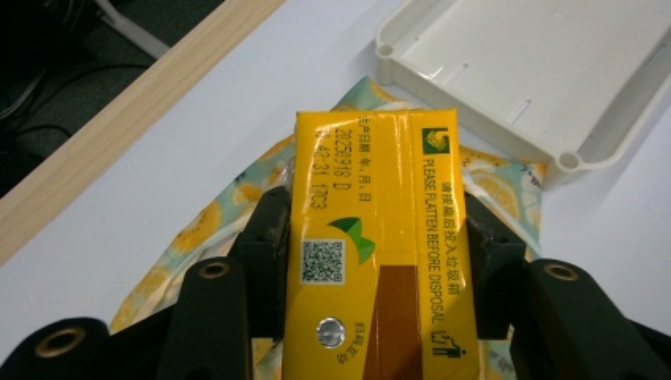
How far is the yellow drink carton at (377, 238) to the point at (10, 201)? About 436 mm
What is the true 3D distance from the point at (535, 341) to the point at (564, 165)? About 216 mm
How far back from the lens is the point at (549, 67)? About 304 mm
